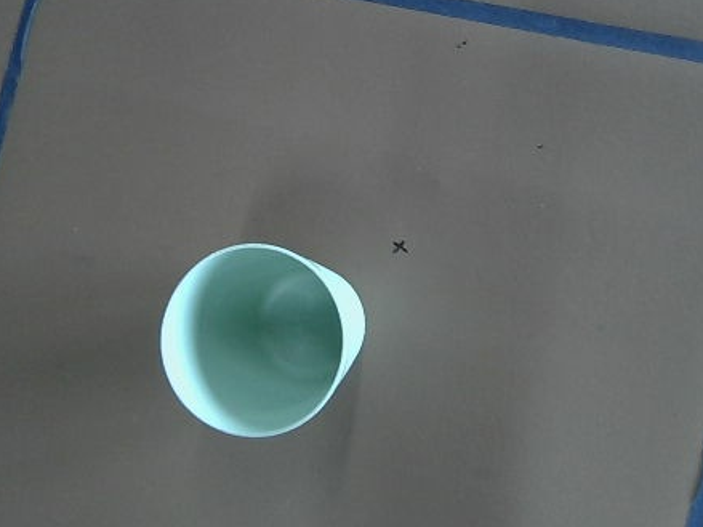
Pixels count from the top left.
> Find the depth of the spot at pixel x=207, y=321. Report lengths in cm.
33.9 cm.
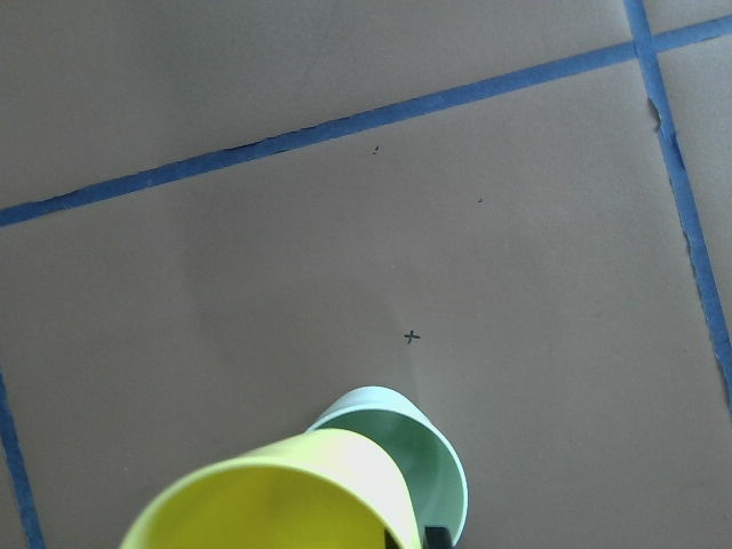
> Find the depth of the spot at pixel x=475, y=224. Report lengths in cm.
29.5 cm.
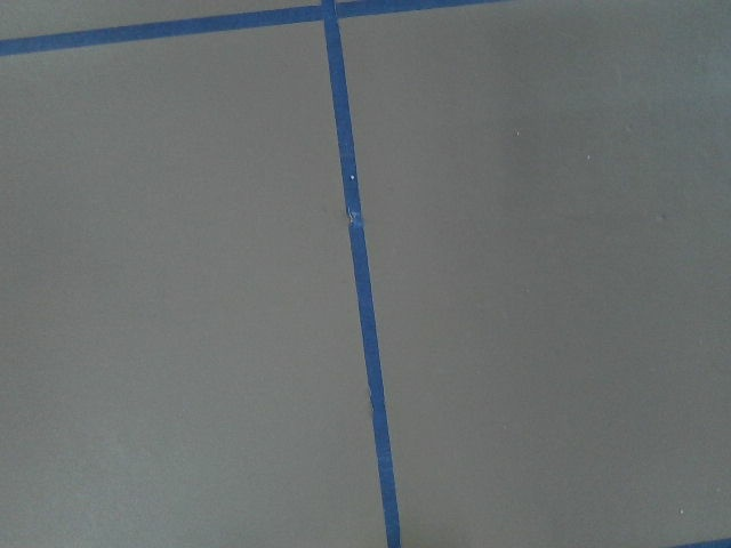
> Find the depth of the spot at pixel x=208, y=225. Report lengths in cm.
35.1 cm.
